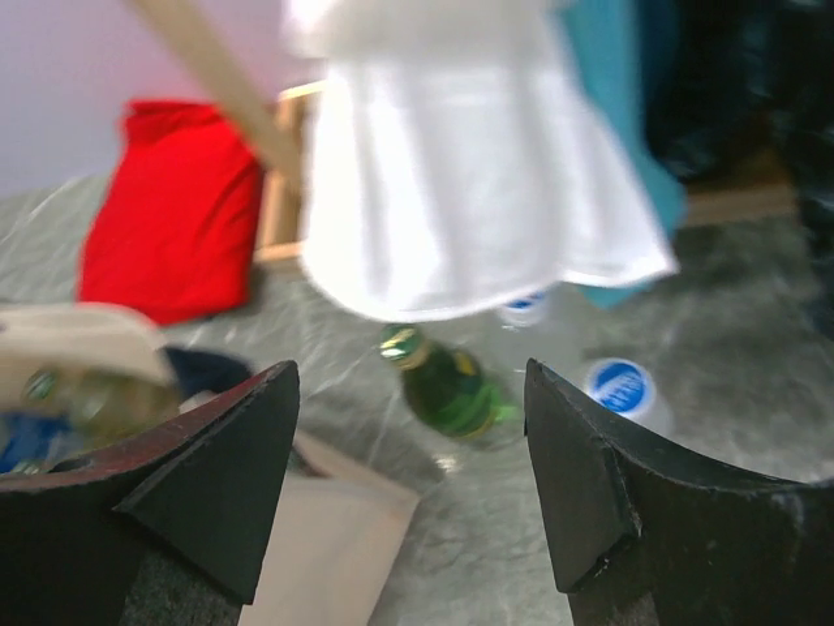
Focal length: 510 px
Where, left or right, would the teal cloth at (603, 26) be in a left-right mirrored copy of the picture?
Left.
Numbering the items starting from the image's right edge, which gets number 1, the green-capped bottle at (450, 394) or the beverage at (618, 384)?
The beverage.
Which of the two gets the larger horizontal pixel coordinate, the beverage at (618, 384) or the green-capped bottle at (450, 394)?
The beverage.
